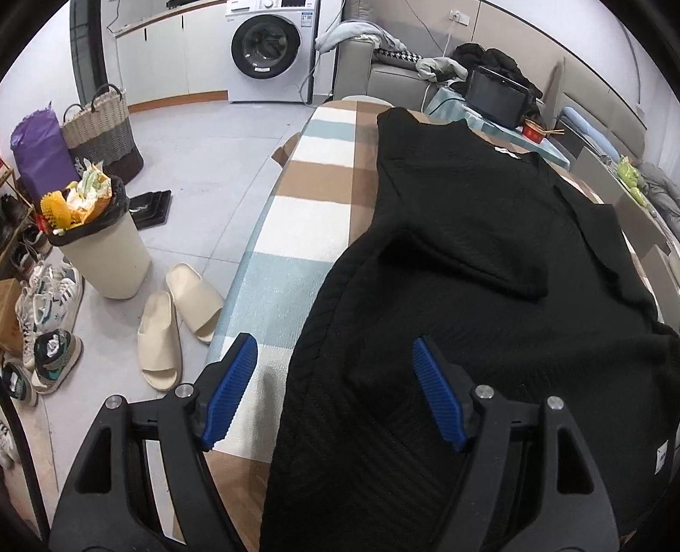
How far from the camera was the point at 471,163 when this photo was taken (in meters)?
0.294

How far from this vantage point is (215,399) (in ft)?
0.223

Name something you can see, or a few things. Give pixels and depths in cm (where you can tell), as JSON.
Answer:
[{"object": "black ribbed knit garment", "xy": [471, 272], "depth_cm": 18.6}, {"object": "woven basket", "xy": [104, 126]}, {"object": "washing machine", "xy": [265, 49], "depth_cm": 143.7}, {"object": "full cream bin", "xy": [104, 246]}]

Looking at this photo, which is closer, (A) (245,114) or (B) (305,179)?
(B) (305,179)

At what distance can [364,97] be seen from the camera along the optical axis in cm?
136.5

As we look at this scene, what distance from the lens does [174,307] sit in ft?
2.292

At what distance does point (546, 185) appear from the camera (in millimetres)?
303

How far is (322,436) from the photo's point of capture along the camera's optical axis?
106 mm

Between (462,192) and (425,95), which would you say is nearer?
(462,192)

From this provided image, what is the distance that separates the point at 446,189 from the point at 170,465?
0.290 m

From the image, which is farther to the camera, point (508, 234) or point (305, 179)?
point (305, 179)

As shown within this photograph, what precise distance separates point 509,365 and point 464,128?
1.320 feet

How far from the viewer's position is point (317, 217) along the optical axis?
0.772 ft

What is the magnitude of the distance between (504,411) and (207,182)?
136.8 centimetres

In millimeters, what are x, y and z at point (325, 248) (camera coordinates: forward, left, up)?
(215, 12, 22)

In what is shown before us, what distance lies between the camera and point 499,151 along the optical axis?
1.159ft

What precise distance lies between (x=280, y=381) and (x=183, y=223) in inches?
40.96

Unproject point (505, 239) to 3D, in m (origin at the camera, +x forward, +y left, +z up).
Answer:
(0.208, -0.153, 0.032)
